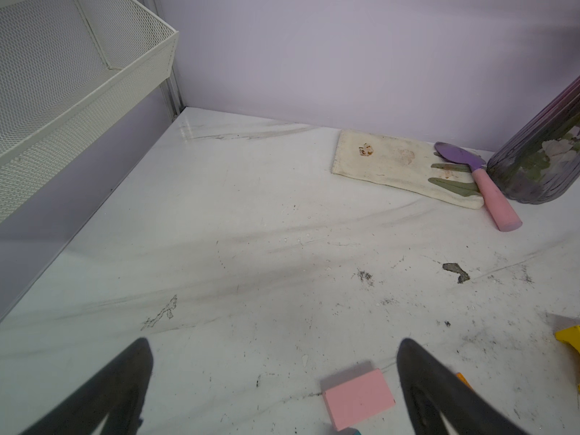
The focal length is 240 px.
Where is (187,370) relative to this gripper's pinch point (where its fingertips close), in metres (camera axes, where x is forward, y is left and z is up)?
(0.156, 0.101, -0.099)

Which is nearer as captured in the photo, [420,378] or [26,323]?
[420,378]

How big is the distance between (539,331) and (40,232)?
640mm

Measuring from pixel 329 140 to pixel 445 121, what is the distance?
0.720 ft

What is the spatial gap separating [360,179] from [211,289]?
28.9 cm

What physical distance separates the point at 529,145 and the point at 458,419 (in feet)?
1.498

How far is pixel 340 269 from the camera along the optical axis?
1.073 ft

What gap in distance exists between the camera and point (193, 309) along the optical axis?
11.31 inches

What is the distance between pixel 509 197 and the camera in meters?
0.412

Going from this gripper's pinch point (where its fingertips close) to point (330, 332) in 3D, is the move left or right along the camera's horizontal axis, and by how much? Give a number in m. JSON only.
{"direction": "right", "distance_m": 0.050}

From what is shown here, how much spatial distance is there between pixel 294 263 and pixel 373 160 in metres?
0.242

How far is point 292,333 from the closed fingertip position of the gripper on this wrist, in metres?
0.197

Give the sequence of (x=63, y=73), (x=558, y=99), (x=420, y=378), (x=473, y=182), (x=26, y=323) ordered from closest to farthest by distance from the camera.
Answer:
(x=420, y=378) < (x=26, y=323) < (x=63, y=73) < (x=558, y=99) < (x=473, y=182)

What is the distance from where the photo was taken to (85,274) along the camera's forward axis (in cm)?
30.5

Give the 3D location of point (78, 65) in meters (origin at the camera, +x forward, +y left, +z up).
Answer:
(0.315, 0.289, 0.193)

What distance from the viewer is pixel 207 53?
0.486 metres

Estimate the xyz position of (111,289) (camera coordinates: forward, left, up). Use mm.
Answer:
(296, 224, -84)

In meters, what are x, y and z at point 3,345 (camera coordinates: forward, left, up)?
(0.253, 0.314, -0.131)

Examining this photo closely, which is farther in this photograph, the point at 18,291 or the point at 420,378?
the point at 18,291

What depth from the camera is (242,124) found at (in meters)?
0.517

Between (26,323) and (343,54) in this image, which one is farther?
(343,54)

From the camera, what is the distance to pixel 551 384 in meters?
0.264

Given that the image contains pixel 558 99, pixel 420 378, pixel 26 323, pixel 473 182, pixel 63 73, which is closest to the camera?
pixel 420 378

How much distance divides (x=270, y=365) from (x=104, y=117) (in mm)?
300

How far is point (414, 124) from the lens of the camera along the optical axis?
0.495m

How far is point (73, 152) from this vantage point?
230 mm

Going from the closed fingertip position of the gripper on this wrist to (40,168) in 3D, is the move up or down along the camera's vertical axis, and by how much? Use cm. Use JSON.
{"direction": "up", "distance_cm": 8.8}
